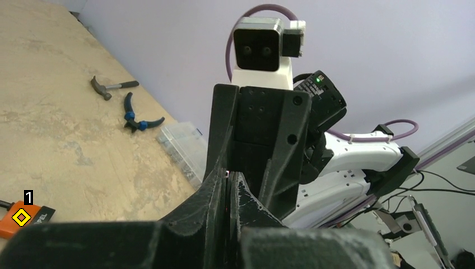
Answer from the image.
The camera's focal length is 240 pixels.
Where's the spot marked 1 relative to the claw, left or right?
left
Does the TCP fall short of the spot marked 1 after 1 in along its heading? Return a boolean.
true
